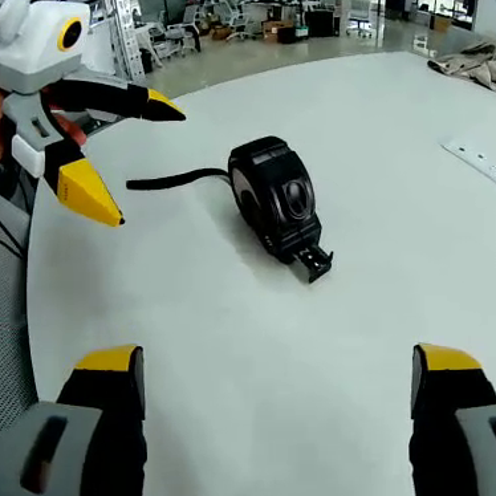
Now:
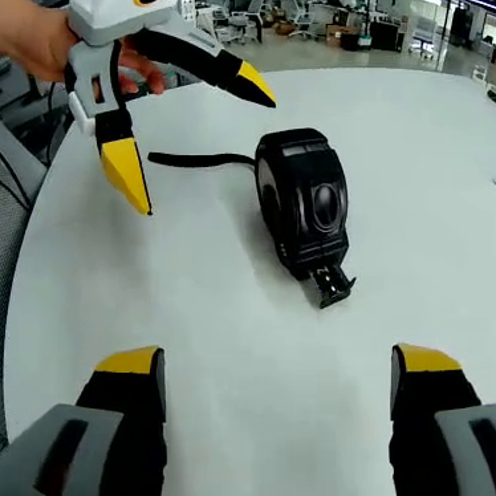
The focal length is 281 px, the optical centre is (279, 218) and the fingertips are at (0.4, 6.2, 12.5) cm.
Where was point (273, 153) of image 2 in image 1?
[245, 163]
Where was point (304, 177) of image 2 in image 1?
[275, 178]
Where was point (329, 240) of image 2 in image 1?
[305, 225]
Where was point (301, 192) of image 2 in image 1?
[275, 191]
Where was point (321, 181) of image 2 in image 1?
[289, 178]
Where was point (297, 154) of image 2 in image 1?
[265, 160]
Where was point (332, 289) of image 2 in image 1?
[315, 264]
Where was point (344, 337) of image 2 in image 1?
[334, 303]
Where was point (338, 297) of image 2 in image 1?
[323, 271]
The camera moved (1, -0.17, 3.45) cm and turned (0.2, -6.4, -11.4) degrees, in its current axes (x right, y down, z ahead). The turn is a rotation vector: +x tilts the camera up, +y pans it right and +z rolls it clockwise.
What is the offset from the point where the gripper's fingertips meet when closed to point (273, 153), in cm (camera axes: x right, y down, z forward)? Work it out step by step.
In image 1: (245, 163)
Lens distortion: small
With the camera's turn undone = (245, 163) rotated by (-0.2, 6.4, 11.4) degrees = (288, 162)
Disparity in x = 288 - 273 = 15 px
Pixels from centre = 288 - 279 = 9 px
Depth = (focal length × move right - pixels from centre × move ahead) / disparity = (281 × 1 - 9 × 3.45) / 15 = (281 - 31.05) / 15 = 249.95 / 15 = 16.7 cm
Right of the camera = (x - centre x) × depth / focal length = (273 - 279) × 16.7 / 281 = -0.4 cm
Down from the camera = (y - centre y) × depth / focal length = (153 - 218) × 16.7 / 281 = -3.9 cm
Offset = (right, down, depth) - fingertips = (-0.4, -3.9, 16.7) - (0.4, 6.2, 12.5) = (-0.8, -10.1, 4.2) cm
If I closed now, would that point be between the fingertips? no
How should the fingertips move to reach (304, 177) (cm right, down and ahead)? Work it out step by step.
In image 1: (275, 178)
Lens distortion: small
With the camera's turn undone = (275, 178) rotated by (-0.2, 6.4, 11.4) degrees = (314, 182)
Disparity in x = 314 - 304 = 10 px
Pixels from centre = 314 - 279 = 35 px
Depth = (focal length × move right - pixels from centre × move ahead) / disparity = (281 × 1 - 35 × 3.45) / 10 = (281 - 120.75) / 10 = 160.25 / 10 = 16.0 cm
Right of the camera = (x - centre x) × depth / focal length = (304 - 279) × 16.0 / 281 = 1.4 cm
Down from the camera = (y - centre y) × depth / focal length = (177 - 218) × 16.0 / 281 = -2.3 cm
Offset = (right, down, depth) - fingertips = (1.4, -2.3, 16.0) - (0.4, 6.2, 12.5) = (1.0, -8.5, 3.5) cm
If I closed now, would that point be between the fingertips? no
